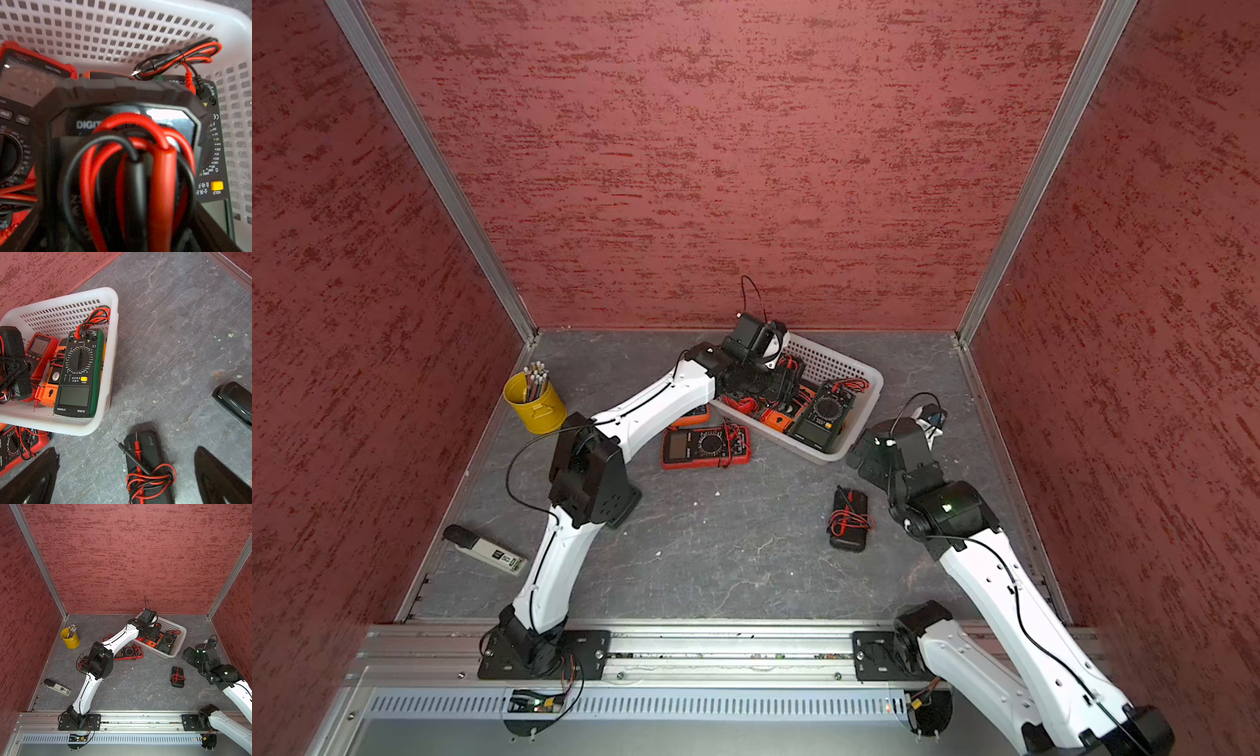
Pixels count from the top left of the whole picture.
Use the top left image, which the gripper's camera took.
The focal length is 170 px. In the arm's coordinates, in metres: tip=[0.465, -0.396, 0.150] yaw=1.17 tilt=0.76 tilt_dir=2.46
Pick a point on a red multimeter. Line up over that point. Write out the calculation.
Red multimeter: pixel (0, 115)
Going straight down, the gripper lands at: (96, 180)
Error right in the image ≈ -0.088 m
Error up in the image ≈ 0.054 m
Image right, in the arm's axes = (cos(yaw), sin(yaw)) = (cos(1.17), sin(1.17)) = (0.390, 0.921)
Image up, in the arm's axes = (-sin(yaw), cos(yaw)) = (-0.921, 0.390)
Move = error right * image right + error up * image up = -0.088 * (0.390, 0.921) + 0.054 * (-0.921, 0.390) = (-0.084, -0.060) m
Goal = tip + move = (0.465, -0.396) + (-0.084, -0.060) = (0.381, -0.456) m
Distance to move = sqrt((-0.084)^2 + (-0.060)^2) = 0.103 m
Lined up before moving (within 0.02 m)? 0.103 >= 0.02, so no
